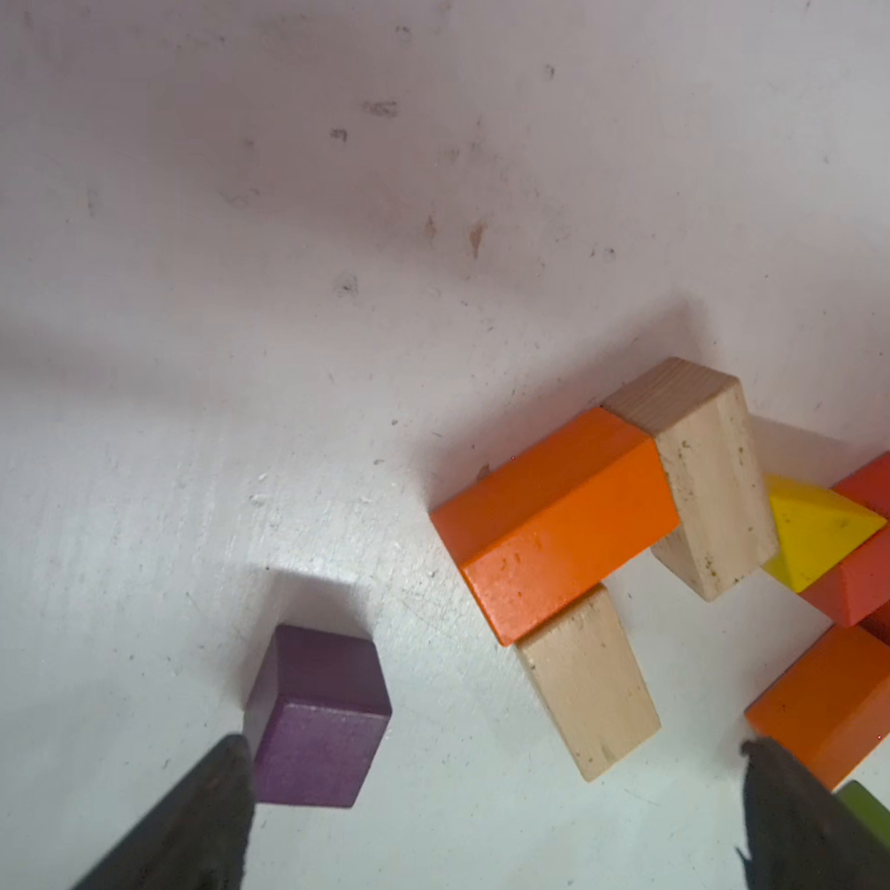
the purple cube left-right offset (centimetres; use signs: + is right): -4.1
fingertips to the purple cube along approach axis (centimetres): 3.7
